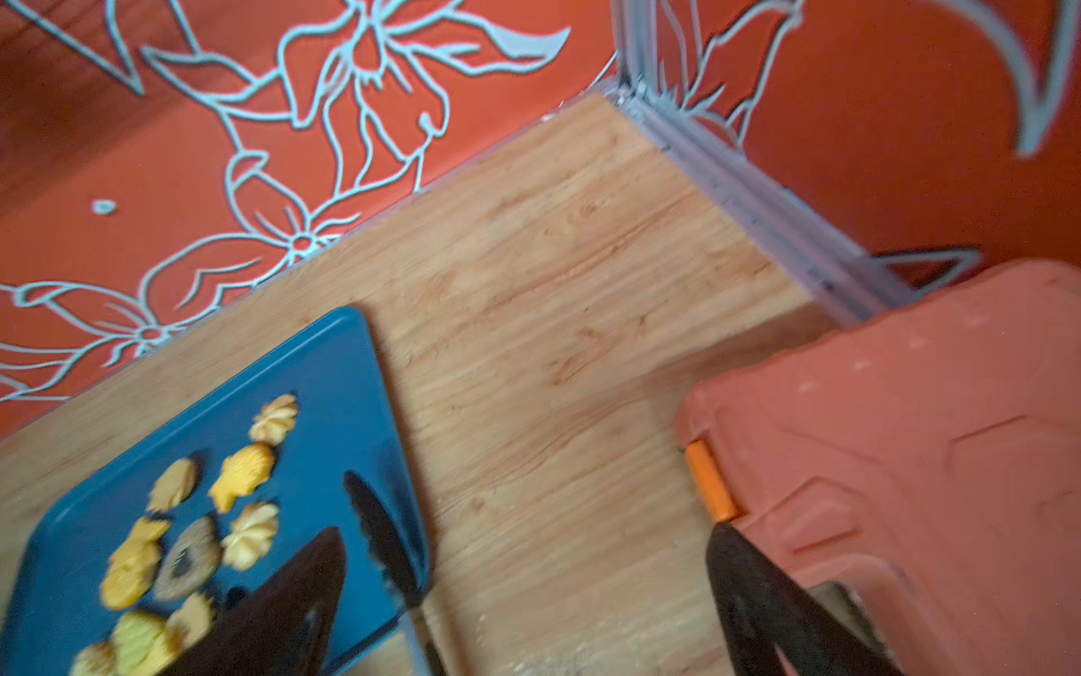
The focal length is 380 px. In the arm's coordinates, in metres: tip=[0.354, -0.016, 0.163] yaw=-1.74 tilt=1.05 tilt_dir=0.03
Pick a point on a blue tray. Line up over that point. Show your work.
Blue tray: pixel (324, 364)
Where the gripper would land: (616, 566)
Error right in the image ≈ -0.259 m
Error up in the image ≈ 0.155 m
Image right, in the arm's axes = (cos(yaw), sin(yaw)) = (cos(-1.74), sin(-1.74)) = (-0.168, -0.986)
Image up, in the arm's axes = (-sin(yaw), cos(yaw)) = (0.986, -0.168)
Move = error right × image right + error up × image up = -0.259 × (-0.168, -0.986) + 0.155 × (0.986, -0.168) = (0.196, 0.229) m
Goal = tip + move = (0.354, -0.016) + (0.196, 0.229) = (0.550, 0.213) m
Distance to move = √(0.196² + 0.229²) = 0.301 m
Lined up to begin with (within 0.02 m)? 0.301 ≥ 0.02, so no
